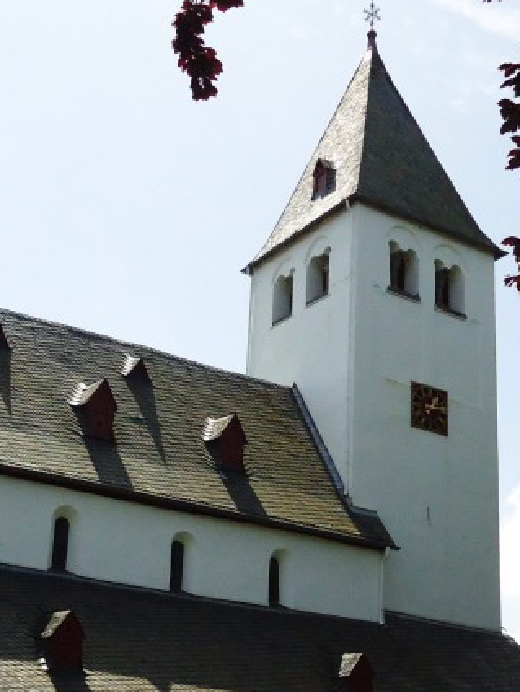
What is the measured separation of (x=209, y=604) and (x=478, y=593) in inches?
328

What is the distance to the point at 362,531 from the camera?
2591 cm

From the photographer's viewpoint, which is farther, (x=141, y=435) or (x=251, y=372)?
(x=251, y=372)

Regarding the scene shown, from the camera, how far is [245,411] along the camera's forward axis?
27.8m

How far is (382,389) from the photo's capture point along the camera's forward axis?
28.6 metres

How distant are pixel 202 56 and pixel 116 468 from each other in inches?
731

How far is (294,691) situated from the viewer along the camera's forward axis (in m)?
20.7

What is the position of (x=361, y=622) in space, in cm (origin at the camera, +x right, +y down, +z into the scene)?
(225, 616, 2478)

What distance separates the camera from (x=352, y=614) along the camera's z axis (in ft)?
81.6

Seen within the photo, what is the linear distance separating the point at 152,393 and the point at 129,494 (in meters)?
4.29

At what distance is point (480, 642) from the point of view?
26.6 m

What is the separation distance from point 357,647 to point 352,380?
24.0 ft

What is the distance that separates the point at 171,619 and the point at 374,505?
7370mm

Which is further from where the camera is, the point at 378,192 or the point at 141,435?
the point at 378,192

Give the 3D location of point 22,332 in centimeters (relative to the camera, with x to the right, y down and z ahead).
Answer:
(-527, -24, 2571)

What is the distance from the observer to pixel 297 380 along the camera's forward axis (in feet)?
99.8

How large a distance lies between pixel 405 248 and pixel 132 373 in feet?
28.8

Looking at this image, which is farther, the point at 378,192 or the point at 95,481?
the point at 378,192

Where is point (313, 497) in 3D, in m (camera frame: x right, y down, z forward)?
(1.24, 3.51, 26.01)

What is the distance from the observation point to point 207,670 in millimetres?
20168

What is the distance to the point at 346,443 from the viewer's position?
2769 centimetres
